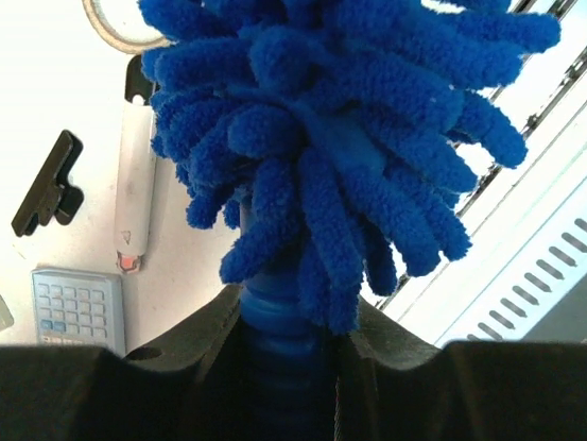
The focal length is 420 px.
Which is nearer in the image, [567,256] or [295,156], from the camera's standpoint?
[295,156]

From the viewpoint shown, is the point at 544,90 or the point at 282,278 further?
the point at 544,90

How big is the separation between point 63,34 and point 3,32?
5.5 cm

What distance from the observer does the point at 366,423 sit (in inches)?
2.47

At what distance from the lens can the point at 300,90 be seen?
81 mm

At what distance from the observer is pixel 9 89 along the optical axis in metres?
0.336

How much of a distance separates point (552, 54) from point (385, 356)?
0.249 metres

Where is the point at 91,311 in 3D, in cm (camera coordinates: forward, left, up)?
(33.4, 16.3, -7.4)

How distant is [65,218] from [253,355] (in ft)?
0.976

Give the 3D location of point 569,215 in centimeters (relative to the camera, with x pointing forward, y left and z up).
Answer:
(25.4, -17.0, 0.3)

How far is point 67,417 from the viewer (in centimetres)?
3.2

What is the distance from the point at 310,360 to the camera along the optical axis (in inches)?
3.99

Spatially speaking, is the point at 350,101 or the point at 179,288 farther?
the point at 179,288

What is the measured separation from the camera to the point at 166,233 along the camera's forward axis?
12.73 inches

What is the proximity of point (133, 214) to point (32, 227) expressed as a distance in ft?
0.347

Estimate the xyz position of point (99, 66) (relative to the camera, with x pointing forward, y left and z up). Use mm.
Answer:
(314, 147, 116)

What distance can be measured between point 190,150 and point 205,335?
3.9 cm

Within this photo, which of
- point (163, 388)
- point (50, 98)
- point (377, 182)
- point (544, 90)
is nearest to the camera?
point (163, 388)

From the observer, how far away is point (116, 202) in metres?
0.318

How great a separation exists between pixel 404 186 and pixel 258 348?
0.052 meters

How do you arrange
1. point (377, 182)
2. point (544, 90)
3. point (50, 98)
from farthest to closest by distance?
point (50, 98), point (544, 90), point (377, 182)

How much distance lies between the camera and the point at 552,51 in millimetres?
243

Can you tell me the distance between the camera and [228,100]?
87 millimetres
